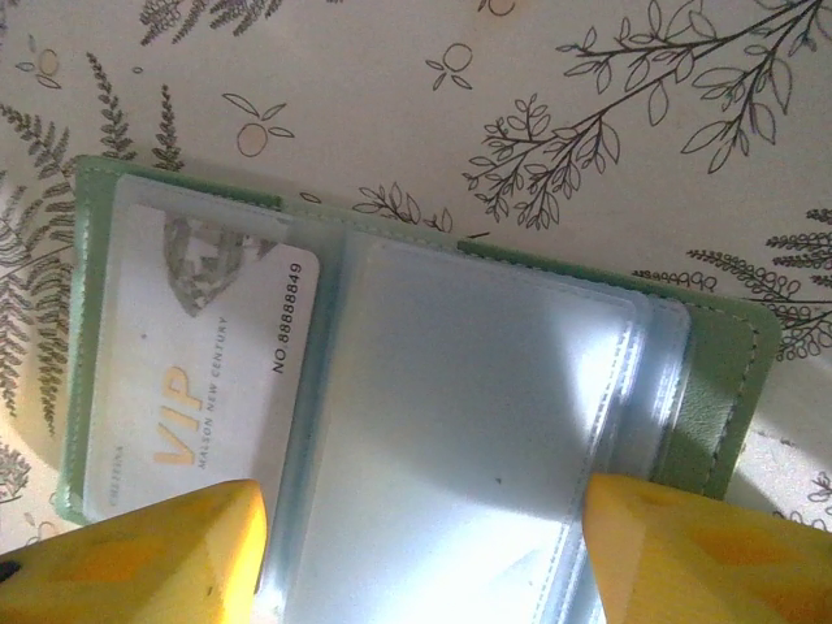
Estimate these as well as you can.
Input: From fingertips to the card holder at column 727, row 390, what's the distance?
Options: 1 in | 2 in
Output: 2 in
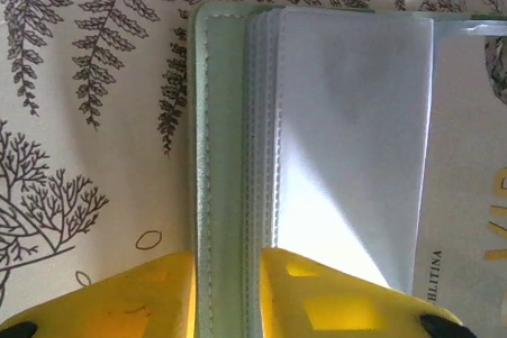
Input: From fingertips to the silver VIP card at column 503, row 225, what's the distance?
Options: 5 in | 2 in | 3 in
Output: 3 in
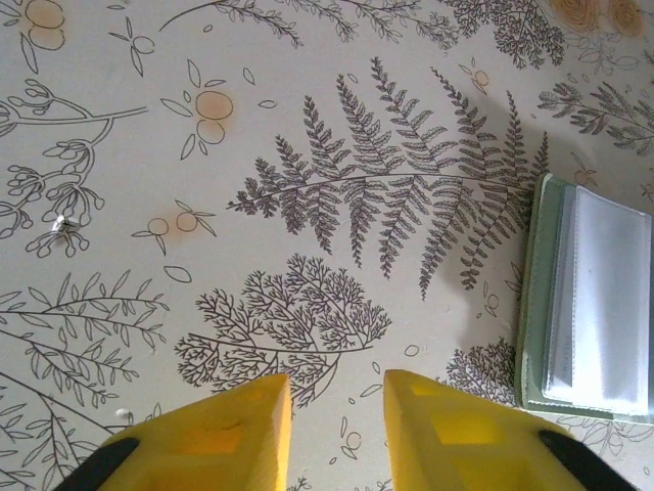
Input: From fingertips to the card holder at column 588, row 307, what's the distance?
Options: 4 in | 6 in | 8 in | 11 in
Output: 6 in
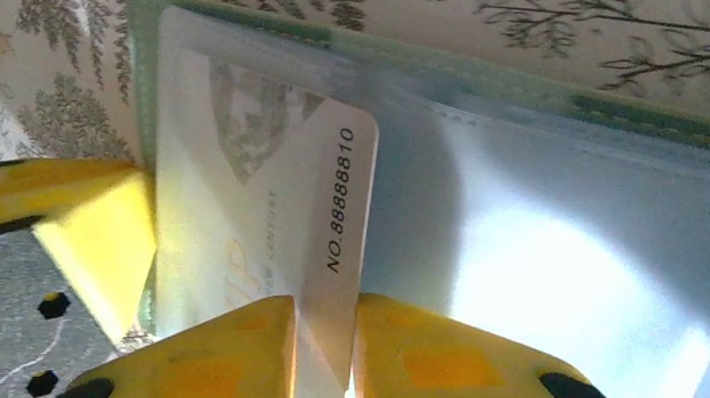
Input: From fingertips to the white credit card at column 333, row 204, what's the distance? Answer in inches. Round it.
Output: 1 in.
